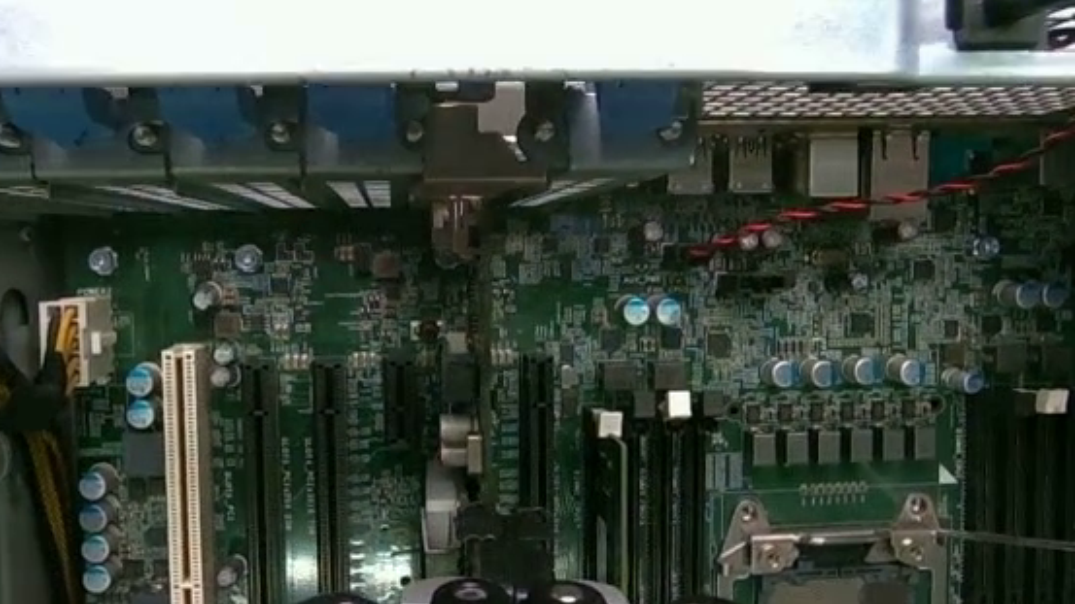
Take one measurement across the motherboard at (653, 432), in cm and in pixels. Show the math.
Real span ≈ 27.5 cm
Edges: (76, 432), (967, 432)
Apparent span = 967 − 76 = 891 px
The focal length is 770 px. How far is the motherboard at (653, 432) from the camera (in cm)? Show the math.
Depth = focal length × real span / apparent span = 770 × 27.5 / 891 = 23.8 cm
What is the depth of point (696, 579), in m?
0.235
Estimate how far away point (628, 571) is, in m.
0.232
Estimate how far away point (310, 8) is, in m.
0.076
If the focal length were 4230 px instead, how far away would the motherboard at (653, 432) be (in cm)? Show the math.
Depth = focal length × real span / apparent span = 4230 × 27.5 / 891 = 130.6 cm
